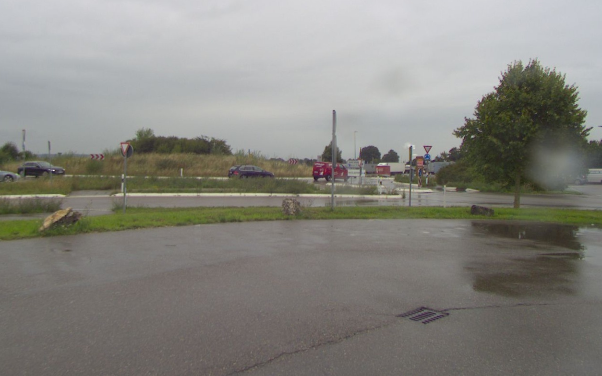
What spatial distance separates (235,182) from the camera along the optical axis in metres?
34.7

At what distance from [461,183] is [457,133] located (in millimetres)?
25431

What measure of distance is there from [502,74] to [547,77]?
67.1 inches

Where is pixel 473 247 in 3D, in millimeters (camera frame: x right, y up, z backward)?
(2960, -986, -8725)

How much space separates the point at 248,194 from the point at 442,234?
21.1 m

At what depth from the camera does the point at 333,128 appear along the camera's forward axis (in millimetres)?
13642

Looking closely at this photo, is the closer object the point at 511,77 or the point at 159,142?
the point at 511,77

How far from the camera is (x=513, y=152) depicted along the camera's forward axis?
20.1m

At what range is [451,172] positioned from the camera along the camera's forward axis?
167ft

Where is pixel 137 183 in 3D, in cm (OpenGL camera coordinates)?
(-1173, 30, -3320)

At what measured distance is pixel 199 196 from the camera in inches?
1137

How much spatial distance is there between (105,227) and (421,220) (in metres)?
7.61

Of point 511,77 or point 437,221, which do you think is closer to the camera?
point 437,221

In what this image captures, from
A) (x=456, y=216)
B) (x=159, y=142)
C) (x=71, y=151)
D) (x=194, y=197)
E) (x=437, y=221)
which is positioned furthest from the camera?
(x=159, y=142)

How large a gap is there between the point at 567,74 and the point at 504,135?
2.96 m

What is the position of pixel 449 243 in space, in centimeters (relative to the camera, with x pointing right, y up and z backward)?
(266, -96, -908)

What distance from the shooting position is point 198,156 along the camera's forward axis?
187 feet

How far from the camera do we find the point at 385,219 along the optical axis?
12171mm

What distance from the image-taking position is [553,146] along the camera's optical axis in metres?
18.9

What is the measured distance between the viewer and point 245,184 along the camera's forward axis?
103 ft

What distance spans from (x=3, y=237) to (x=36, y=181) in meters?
26.9

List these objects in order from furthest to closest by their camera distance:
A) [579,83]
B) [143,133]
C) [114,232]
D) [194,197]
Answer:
[143,133]
[194,197]
[579,83]
[114,232]

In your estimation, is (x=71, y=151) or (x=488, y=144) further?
(x=71, y=151)
